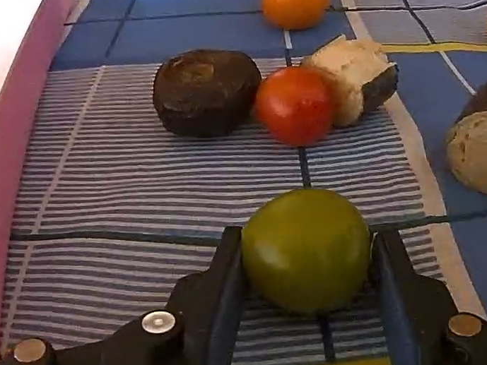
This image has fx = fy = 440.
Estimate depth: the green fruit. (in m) Roughly 0.098 m
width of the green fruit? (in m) Roughly 0.032 m
